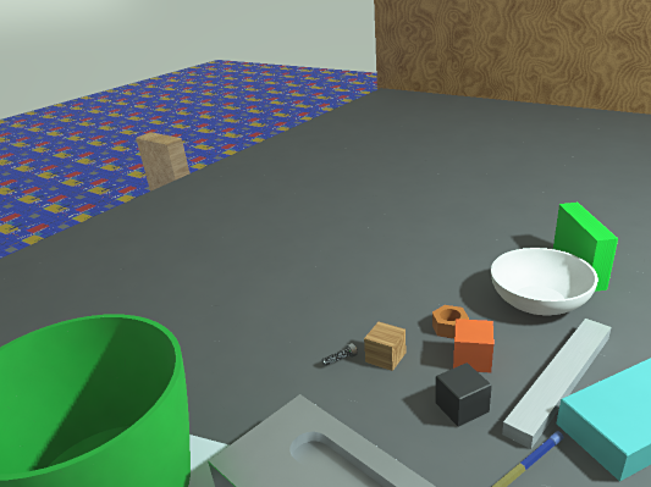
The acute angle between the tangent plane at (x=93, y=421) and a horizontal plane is 79 degrees.
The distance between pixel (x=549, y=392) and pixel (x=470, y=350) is 74 millimetres.
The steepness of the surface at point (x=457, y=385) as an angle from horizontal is 1 degree.
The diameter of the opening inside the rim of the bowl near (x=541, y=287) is 100 millimetres.
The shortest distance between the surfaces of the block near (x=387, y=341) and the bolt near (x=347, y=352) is 10 millimetres.
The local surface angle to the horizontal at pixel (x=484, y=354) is 90 degrees.
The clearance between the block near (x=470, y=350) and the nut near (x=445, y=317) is 12 millimetres.
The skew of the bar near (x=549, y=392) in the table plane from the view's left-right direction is 47 degrees.
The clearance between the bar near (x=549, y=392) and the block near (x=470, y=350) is 42 millimetres.
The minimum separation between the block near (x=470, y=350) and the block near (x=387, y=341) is 46 millimetres.
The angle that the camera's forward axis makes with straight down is 62 degrees.
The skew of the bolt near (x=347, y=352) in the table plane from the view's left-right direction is 29 degrees.
